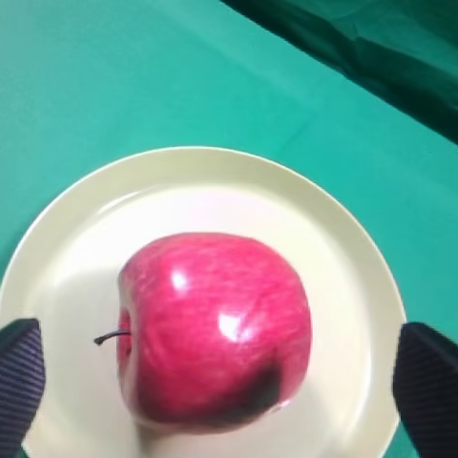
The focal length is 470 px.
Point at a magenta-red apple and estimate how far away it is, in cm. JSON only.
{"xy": [216, 327], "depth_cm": 13.2}
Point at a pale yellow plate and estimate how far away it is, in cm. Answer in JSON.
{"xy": [346, 248], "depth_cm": 25.3}
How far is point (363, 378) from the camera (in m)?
0.218
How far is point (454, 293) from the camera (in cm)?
26.1
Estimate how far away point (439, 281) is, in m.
0.264
